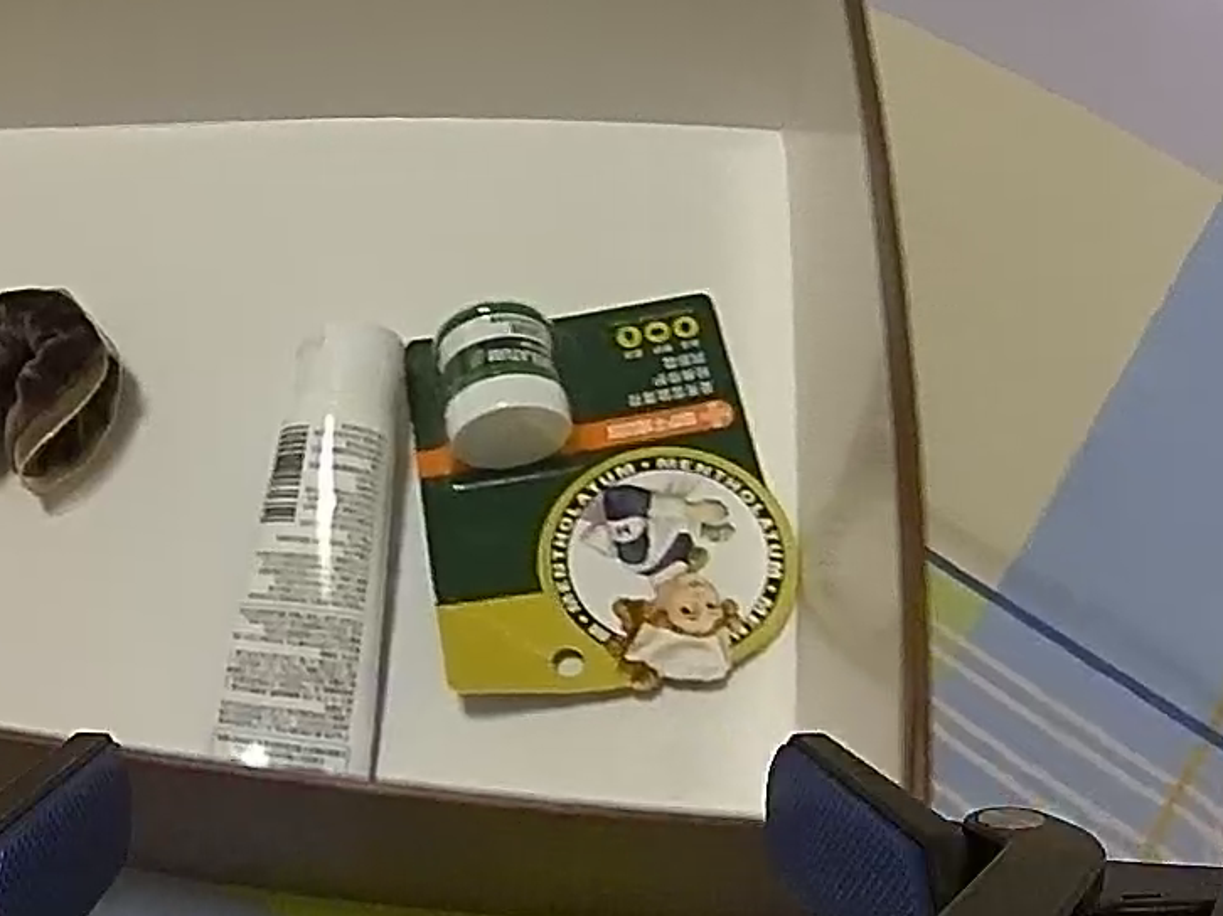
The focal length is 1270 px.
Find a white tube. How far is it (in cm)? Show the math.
Position in the image: (304, 665)
Edge pixels: (254, 539), (391, 556)
Span in pixels = √((391 - 254)² + (556 - 539)²) = 138 px
Physical span ≈ 3.4 cm
Depth = focal length × physical span / span in pixels = 1270 × 3.4 / 138 = 31.3 cm
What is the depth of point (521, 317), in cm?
32.1
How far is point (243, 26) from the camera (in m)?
0.37
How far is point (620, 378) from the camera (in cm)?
34.0
